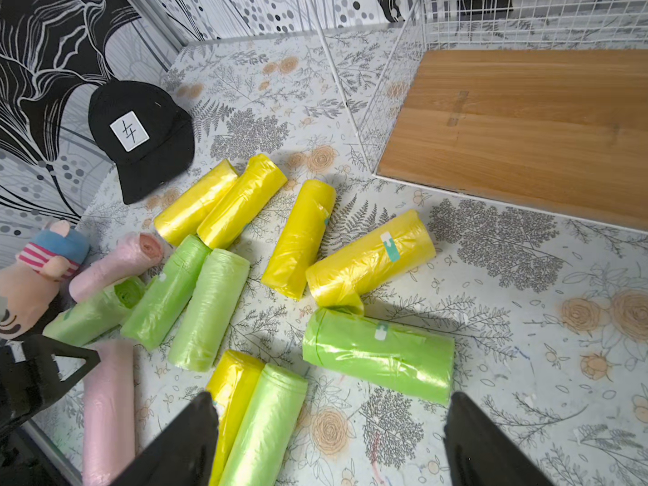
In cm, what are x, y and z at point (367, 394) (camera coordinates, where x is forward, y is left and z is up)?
(30.7, -4.4, -14.0)

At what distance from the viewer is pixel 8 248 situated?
0.588 metres

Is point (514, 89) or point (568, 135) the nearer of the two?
point (568, 135)

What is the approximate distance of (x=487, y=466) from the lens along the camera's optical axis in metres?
0.071

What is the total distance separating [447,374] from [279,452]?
171 millimetres

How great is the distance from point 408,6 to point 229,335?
534 mm

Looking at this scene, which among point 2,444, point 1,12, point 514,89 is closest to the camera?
point 514,89

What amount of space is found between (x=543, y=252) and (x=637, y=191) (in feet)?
0.298

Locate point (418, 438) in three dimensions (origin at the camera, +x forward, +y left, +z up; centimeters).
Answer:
(27.8, -8.6, -16.4)

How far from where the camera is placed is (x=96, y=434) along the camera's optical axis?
372mm

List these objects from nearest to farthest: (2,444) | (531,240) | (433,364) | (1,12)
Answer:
1. (433,364)
2. (531,240)
3. (2,444)
4. (1,12)

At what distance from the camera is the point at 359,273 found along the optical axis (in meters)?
0.306

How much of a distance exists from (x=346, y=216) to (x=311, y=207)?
0.052 metres

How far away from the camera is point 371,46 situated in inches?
18.87

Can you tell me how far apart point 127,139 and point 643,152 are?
70.5 cm

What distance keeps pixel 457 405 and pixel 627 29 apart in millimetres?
475

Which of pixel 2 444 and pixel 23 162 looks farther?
pixel 23 162

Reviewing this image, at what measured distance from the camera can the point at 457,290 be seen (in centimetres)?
30.8

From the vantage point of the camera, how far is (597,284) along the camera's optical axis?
0.266 metres

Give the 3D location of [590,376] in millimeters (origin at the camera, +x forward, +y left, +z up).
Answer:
(247, -218, -102)

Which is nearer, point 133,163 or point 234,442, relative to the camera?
point 234,442

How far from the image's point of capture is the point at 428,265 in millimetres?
327

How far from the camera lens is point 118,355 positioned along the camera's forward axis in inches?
16.39
